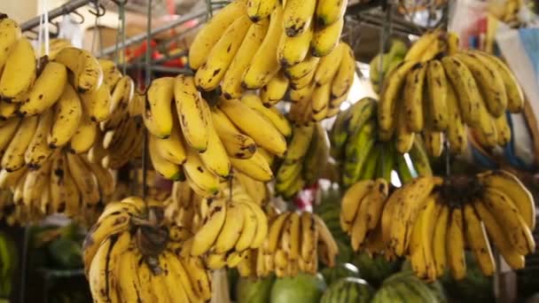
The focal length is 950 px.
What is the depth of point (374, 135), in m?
2.153
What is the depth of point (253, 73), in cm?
162.2
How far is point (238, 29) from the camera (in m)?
1.687
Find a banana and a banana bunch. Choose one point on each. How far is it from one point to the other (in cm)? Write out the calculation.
Banana: pixel (265, 54), depth ≈ 162.0 cm
Banana bunch: pixel (459, 223), depth ≈ 195.0 cm
Offset across the image ≈ 50.5 cm
Depth offset = 195.0 − 162.0 = 33.0 cm
Total distance = √(offset across the image² + depth offset²) = √(50.5² + 33.0²) = 60.3 cm
